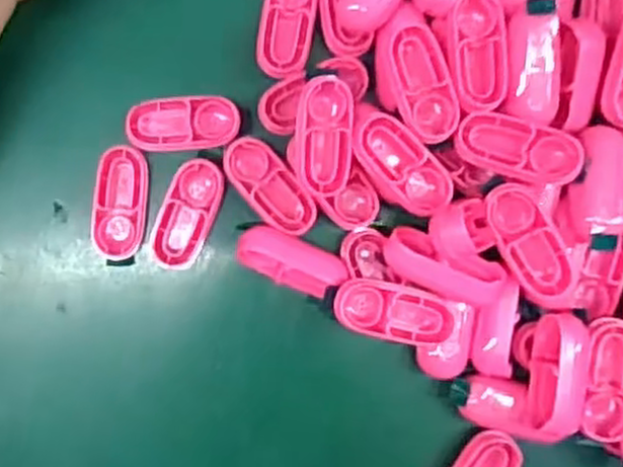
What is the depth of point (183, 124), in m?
0.226
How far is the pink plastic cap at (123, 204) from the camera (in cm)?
23.0
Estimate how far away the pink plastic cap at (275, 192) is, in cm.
22.6
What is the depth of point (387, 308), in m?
0.214
